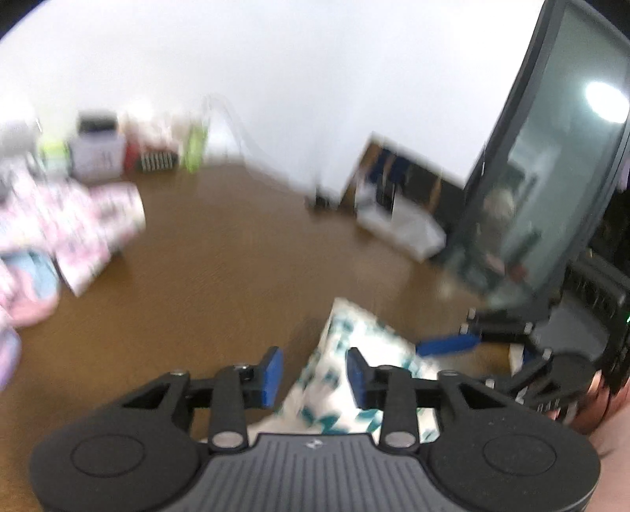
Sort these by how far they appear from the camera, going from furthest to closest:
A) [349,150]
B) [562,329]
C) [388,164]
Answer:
[349,150] → [388,164] → [562,329]

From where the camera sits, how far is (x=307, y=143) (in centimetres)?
101.7

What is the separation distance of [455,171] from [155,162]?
3.852 feet

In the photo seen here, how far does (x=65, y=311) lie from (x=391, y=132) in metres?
1.317

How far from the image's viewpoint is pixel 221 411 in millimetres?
73

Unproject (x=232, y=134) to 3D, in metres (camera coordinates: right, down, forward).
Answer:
(-0.218, -0.397, 0.679)

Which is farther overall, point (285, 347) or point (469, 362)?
point (469, 362)

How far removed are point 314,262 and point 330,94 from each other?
2.805 feet

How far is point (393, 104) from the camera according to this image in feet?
3.546

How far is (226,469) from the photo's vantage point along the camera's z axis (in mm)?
46

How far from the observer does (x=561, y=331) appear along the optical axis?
7.33 inches

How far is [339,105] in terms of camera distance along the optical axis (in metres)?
1.003

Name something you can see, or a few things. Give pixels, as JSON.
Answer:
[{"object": "dark monitor", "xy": [559, 158]}]

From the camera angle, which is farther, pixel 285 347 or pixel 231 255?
pixel 231 255

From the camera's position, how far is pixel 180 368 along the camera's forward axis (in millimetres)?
193

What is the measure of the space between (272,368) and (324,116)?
1.092m

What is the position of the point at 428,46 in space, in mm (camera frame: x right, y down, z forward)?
(497, -1041, 883)

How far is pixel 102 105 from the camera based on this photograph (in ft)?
1.135
